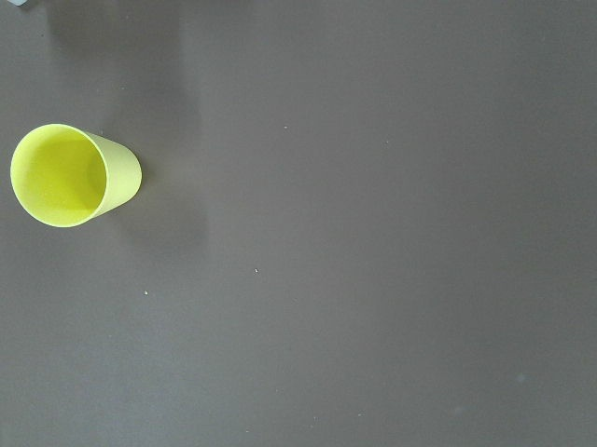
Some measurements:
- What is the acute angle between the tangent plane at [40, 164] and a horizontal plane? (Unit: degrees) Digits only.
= 79
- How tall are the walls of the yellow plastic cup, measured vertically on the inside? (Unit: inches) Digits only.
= 3.1
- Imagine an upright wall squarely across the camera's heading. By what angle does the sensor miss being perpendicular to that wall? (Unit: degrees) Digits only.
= 9
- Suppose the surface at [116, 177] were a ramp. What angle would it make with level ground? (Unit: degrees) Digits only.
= 83
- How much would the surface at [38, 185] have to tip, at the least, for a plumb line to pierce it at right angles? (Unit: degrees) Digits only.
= 79
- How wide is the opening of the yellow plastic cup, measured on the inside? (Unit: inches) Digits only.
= 2.7
